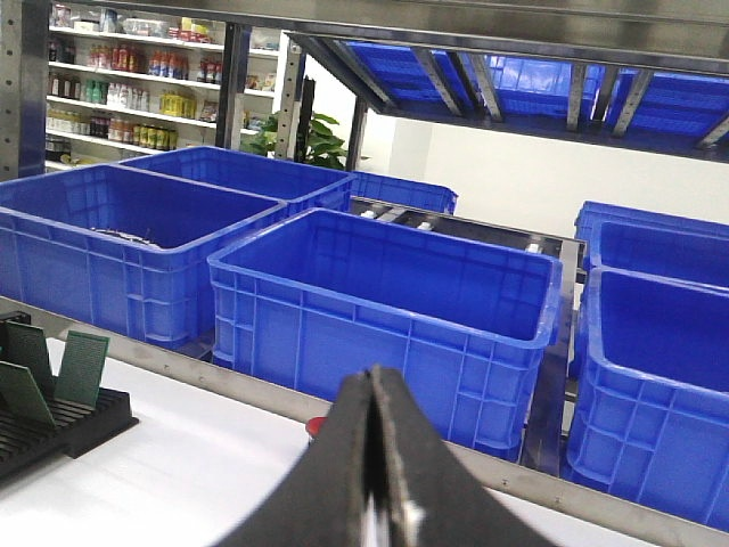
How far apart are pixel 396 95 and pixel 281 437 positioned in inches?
64.83

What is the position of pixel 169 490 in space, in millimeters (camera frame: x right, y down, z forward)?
(-189, 216, 532)

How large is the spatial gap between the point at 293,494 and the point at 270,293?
1.949ft

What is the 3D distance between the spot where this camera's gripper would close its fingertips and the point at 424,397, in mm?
525

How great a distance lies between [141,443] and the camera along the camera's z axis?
23.46 inches

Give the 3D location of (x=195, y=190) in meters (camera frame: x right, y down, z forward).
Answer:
(-0.314, -0.128, 1.014)

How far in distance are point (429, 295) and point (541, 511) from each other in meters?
0.36

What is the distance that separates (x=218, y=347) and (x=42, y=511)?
27.3 centimetres

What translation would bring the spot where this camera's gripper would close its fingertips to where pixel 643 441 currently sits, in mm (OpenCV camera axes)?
(264, 142, 426)

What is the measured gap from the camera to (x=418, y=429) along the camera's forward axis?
90 mm

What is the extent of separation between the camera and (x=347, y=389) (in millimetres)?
106

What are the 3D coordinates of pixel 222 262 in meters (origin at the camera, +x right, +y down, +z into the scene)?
(-0.182, 0.001, 0.694)

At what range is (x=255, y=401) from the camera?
0.70 m

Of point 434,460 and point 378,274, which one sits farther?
point 378,274

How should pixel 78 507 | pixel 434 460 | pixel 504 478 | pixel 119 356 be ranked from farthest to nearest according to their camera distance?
pixel 119 356 → pixel 504 478 → pixel 78 507 → pixel 434 460

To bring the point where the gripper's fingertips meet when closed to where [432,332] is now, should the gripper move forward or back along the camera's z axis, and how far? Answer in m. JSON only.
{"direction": "forward", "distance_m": 0.473}

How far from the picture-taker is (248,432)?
2.117 ft

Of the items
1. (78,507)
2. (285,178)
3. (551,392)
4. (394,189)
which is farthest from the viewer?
(394,189)

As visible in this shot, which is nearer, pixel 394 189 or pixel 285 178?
pixel 285 178

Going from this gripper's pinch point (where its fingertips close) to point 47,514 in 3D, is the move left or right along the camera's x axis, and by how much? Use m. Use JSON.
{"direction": "left", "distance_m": 0.275}

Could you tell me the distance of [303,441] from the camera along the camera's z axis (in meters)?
0.64

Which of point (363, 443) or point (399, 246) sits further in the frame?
point (399, 246)

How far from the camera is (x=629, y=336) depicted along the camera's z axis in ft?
2.54

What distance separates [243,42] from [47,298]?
79.8 centimetres

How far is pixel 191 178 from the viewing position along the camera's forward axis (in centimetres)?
126.7

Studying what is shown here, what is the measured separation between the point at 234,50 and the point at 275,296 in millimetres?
897

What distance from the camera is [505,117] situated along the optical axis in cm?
203.1
